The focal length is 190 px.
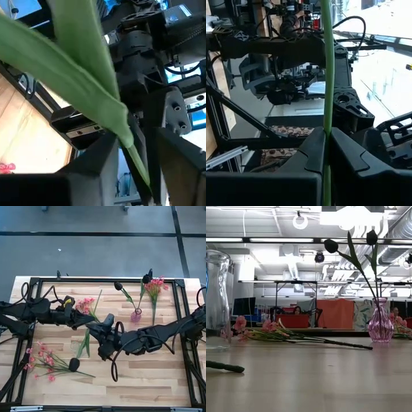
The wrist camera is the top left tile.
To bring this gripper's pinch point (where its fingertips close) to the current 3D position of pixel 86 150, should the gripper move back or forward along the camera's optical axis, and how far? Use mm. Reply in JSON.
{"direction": "back", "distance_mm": 33}

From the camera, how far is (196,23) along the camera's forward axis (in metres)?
0.197

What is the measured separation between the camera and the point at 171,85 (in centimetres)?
15.6

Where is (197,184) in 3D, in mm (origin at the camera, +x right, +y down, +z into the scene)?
(31, 27, 57)

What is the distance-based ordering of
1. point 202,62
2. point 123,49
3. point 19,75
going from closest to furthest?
1. point 202,62
2. point 123,49
3. point 19,75

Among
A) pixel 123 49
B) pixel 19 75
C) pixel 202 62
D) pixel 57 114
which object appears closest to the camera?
pixel 202 62

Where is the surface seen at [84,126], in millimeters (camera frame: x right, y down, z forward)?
(-18, 24, 190)

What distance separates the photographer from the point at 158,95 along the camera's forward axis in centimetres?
14.3

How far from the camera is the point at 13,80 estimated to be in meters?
0.536

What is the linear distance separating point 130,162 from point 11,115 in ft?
1.546

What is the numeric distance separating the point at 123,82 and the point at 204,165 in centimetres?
11.6

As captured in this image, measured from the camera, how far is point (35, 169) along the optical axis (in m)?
0.542

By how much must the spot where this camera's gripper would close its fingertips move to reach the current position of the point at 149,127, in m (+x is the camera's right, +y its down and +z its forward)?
(0.013, 0.000, 0.029)

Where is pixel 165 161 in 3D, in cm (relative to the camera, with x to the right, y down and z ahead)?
(3.0, 2.9, 8.8)

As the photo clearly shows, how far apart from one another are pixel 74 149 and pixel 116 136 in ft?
2.283

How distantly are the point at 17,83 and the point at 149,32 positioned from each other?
43.3 centimetres

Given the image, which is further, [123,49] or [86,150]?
[123,49]

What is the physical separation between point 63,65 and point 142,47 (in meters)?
0.139

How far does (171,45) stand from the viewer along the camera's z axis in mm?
211

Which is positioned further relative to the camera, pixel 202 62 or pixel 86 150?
pixel 202 62

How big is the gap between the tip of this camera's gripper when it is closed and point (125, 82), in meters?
0.069

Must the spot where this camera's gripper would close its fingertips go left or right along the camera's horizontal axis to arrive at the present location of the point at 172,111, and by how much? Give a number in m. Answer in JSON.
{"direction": "right", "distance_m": 0.034}

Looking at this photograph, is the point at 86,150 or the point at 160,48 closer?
the point at 86,150

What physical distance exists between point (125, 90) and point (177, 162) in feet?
0.326

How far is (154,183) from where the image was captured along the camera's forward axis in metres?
0.117

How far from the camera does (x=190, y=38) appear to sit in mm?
202

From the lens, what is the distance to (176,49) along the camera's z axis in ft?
0.693
